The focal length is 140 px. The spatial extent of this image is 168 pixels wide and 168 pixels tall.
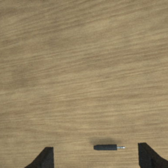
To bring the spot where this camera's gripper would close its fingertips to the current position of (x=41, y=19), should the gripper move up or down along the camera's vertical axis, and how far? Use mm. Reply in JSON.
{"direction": "up", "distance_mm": 197}

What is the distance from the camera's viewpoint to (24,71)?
286 millimetres

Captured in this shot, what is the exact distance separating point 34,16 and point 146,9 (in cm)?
20.1

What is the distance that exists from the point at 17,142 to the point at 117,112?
222mm

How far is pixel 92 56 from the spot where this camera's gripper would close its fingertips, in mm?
160

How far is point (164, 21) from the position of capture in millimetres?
209

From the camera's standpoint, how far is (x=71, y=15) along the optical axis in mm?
250

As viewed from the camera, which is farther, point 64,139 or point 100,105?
point 64,139

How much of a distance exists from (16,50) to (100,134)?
231 millimetres

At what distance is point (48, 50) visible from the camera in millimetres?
268

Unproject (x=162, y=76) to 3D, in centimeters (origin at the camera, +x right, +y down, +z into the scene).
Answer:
(12.7, -1.2, 21.6)

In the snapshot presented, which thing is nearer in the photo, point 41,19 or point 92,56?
point 92,56

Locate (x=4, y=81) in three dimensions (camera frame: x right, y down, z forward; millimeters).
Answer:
(-166, -6, 301)

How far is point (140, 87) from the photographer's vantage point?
0.226 meters

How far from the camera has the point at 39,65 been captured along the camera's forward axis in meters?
0.275

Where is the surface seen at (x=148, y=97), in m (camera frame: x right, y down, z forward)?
(0.109, 0.022, 0.224)

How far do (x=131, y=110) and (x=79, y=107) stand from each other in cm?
9.5

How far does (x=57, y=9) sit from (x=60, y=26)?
31 mm

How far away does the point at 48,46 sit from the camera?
0.267 metres

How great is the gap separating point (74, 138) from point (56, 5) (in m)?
0.251

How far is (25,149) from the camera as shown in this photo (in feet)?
0.981

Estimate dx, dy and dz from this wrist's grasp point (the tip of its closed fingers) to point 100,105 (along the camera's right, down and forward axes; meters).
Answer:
(0.017, -0.036, 0.103)

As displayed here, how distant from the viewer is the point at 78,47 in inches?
9.88
